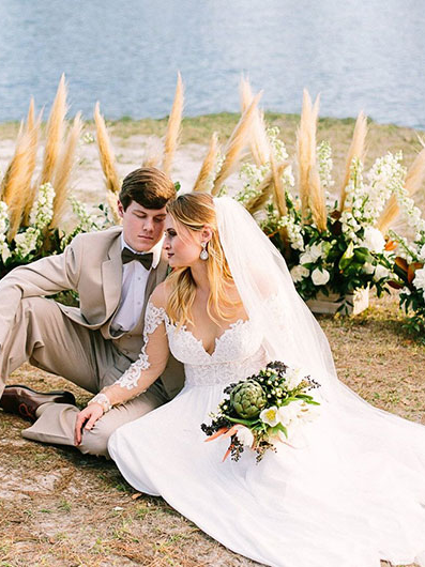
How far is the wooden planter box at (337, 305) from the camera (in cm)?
577.7
